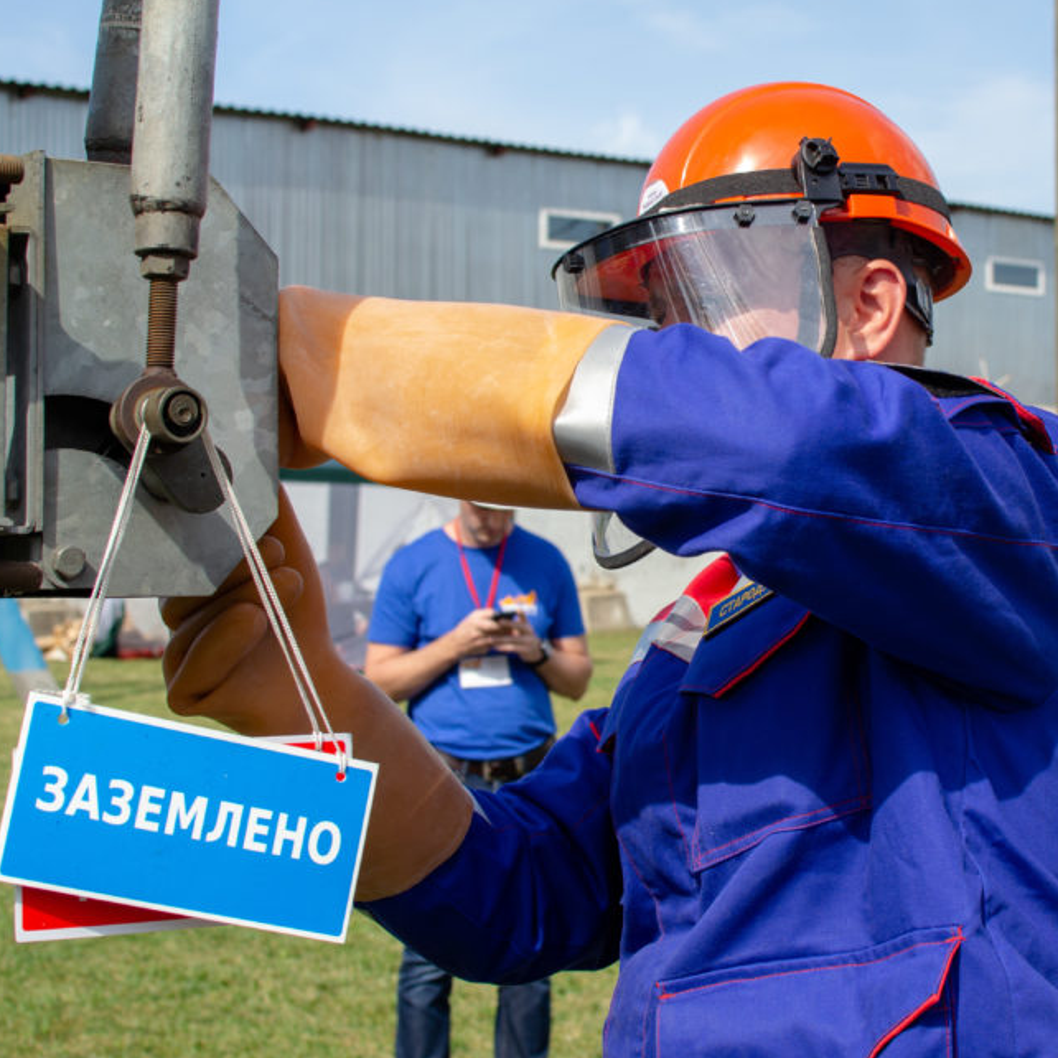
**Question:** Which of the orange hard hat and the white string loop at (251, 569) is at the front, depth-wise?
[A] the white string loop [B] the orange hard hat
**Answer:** A

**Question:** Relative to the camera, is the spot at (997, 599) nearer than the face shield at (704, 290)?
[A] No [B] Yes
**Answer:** B

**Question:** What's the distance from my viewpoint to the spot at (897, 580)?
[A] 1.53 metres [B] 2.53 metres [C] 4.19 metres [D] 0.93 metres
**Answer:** A

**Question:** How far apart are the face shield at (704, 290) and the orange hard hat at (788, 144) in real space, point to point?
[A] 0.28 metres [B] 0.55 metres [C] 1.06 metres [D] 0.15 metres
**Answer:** D

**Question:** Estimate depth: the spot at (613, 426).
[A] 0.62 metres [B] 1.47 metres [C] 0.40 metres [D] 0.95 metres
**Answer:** B

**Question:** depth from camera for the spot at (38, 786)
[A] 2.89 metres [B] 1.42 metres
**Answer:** B

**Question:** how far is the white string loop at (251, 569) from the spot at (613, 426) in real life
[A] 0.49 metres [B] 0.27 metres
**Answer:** B

